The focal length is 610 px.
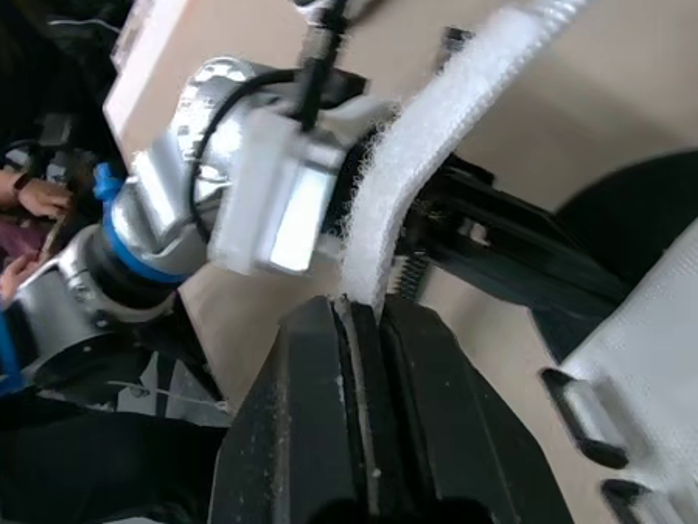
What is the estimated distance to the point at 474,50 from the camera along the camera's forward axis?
7.7 cm

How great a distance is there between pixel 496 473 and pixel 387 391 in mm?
15

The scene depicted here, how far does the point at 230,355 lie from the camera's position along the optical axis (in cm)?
36.1

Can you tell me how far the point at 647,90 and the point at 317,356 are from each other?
0.606ft

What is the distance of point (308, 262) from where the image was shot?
16.5 cm

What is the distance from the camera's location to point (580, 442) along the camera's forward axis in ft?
0.555

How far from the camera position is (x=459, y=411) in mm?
67

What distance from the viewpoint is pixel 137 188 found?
0.285 m

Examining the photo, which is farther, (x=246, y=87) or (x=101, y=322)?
(x=101, y=322)

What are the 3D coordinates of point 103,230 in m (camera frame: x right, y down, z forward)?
(-0.128, -0.016, 0.307)

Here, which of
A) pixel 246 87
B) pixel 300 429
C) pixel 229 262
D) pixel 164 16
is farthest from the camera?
pixel 164 16

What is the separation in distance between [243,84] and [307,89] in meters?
0.077

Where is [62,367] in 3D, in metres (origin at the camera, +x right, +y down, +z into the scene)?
(-0.163, 0.061, 0.336)

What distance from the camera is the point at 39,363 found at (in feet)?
1.089

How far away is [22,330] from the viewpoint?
0.329 meters

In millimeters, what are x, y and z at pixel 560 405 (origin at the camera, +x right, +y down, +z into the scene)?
(60, 41, 179)

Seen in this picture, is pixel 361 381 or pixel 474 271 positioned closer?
pixel 361 381

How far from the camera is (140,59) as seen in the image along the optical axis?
0.689 meters

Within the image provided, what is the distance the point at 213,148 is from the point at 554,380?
5.90 inches

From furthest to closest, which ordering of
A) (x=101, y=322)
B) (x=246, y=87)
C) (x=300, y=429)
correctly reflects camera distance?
(x=101, y=322) → (x=246, y=87) → (x=300, y=429)

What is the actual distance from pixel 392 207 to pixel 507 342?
156mm

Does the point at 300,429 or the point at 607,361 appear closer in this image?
the point at 300,429

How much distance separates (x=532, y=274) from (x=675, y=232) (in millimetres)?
41
